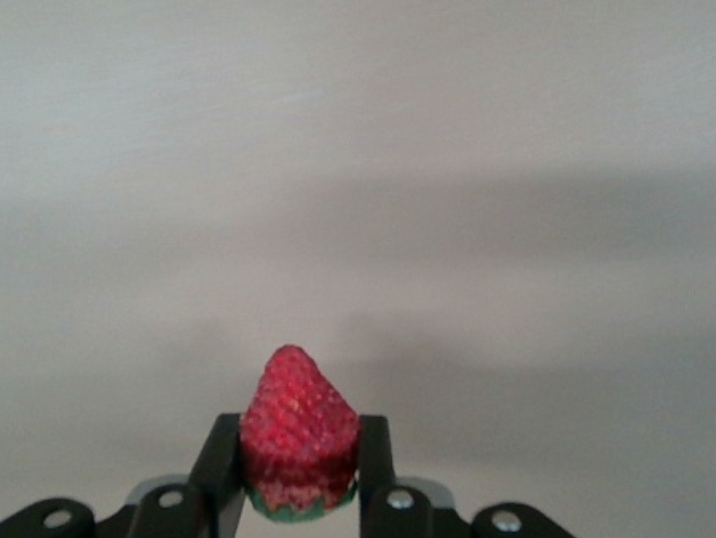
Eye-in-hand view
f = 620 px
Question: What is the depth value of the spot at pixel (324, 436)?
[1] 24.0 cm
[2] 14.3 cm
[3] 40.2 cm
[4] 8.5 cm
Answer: 2

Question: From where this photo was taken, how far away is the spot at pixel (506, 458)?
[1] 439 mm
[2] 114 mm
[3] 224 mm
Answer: 3

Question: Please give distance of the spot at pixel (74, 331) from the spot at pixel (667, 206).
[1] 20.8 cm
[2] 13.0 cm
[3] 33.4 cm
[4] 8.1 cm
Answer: 1

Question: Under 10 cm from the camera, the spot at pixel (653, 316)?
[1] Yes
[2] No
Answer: 2

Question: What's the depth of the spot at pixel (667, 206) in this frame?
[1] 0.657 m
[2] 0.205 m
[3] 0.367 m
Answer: 2

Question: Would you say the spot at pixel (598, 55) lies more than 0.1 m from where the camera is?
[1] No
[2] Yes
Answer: 2

